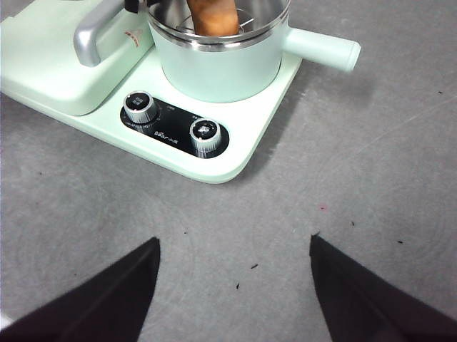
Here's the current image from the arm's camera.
<question>For a vector drawn from the orange-brown potato to the pot handle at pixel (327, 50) in image coordinates, does its horizontal component point right or left? Answer in JSON.</question>
<answer>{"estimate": "right"}</answer>
<question>To get the pot handle centred in the shot as soon as possible, should the camera turn left or right? Answer in JSON.</question>
<answer>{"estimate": "right"}</answer>
